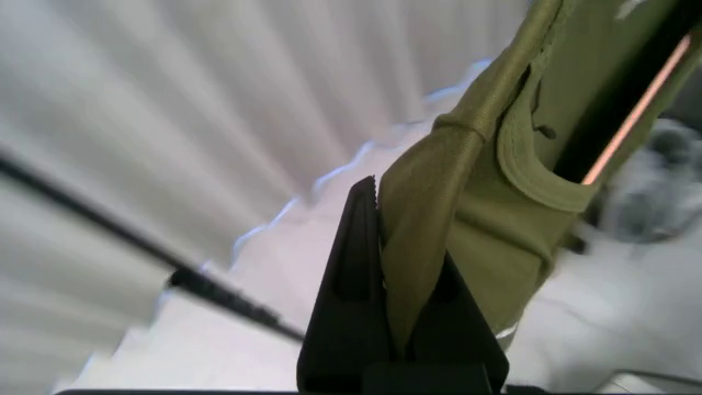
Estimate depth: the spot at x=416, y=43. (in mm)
Around 1299 mm
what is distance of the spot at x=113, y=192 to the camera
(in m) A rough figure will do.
Around 1.04 m
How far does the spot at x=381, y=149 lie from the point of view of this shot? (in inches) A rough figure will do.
Around 59 in
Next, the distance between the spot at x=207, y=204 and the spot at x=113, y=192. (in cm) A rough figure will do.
Around 32 cm
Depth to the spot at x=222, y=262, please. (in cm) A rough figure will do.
Around 140 cm
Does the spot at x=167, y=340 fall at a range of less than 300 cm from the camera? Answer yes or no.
Yes
